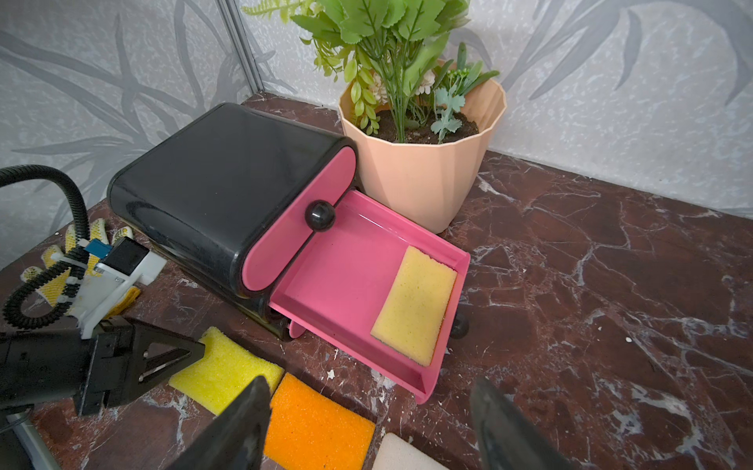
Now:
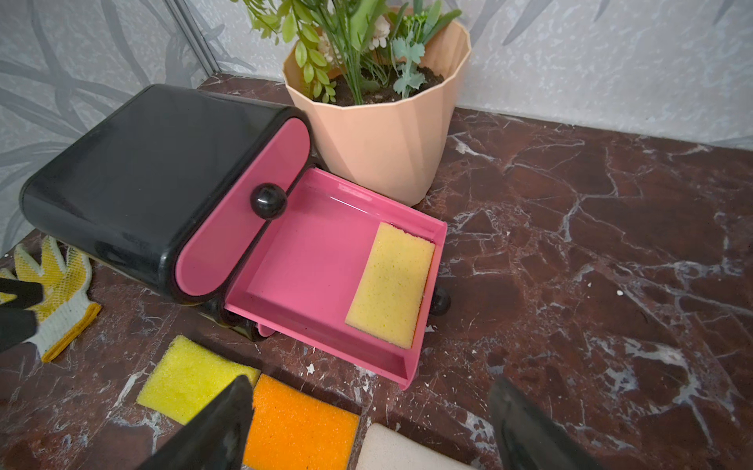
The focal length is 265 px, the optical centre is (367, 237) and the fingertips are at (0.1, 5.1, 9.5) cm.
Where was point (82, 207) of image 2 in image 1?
[164, 203]
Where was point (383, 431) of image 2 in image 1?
[398, 441]
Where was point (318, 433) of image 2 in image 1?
[336, 435]
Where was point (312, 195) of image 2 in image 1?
[348, 214]
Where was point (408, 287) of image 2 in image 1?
[431, 308]
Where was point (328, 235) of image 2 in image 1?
[360, 251]
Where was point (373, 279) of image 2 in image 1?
[399, 297]
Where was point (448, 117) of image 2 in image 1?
[479, 161]
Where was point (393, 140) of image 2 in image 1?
[431, 176]
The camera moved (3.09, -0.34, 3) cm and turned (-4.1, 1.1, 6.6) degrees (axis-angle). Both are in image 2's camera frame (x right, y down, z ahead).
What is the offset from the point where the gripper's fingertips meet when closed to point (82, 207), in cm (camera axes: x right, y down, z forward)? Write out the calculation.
In image 1: (164, 203)
Lens distortion: small
With the camera's turn undone = (164, 203) rotated by (4.1, -1.1, -6.6) degrees = (150, 207)
Shift in x = 150 - 82 = 68 px
Pixels from centre = 150 - 367 = -217 px
Depth = (focal length * move right - pixels from centre * move ahead) / shift = (265 * 3.09 - (-217) * 3) / 68 = (818.85 - (-651)) / 68 = 1469.85 / 68 = 21.6 cm
Right of the camera ≈ -23.3 cm
Down from the camera ≈ -2.3 cm
Offset = (right, down, depth) - fingertips = (-23.3, -2.3, 21.6) - (0.1, 5.1, 9.5) = (-23.4, -7.4, 12.1) cm
Is that point where the fingertips would close? no
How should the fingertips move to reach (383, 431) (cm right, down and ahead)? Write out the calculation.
In image 1: (398, 441)
Lens distortion: small
With the camera's turn undone = (398, 441) rotated by (4.1, -1.1, -6.6) degrees = (412, 408)
Shift in x = 412 - 383 = 29 px
Pixels from centre = 412 - 367 = 45 px
Depth = (focal length * move right - pixels from centre * move ahead) / shift = (265 * 3.09 - 45 * 3) / 29 = (818.85 - 135) / 29 = 683.85 / 29 = 23.6 cm
Right of the camera ≈ 1.4 cm
Down from the camera ≈ 16.2 cm
Offset = (right, down, depth) - fingertips = (1.4, 16.2, 23.6) - (0.1, 5.1, 9.5) = (1.3, 11.1, 14.1) cm
Is that point where the fingertips would close? no
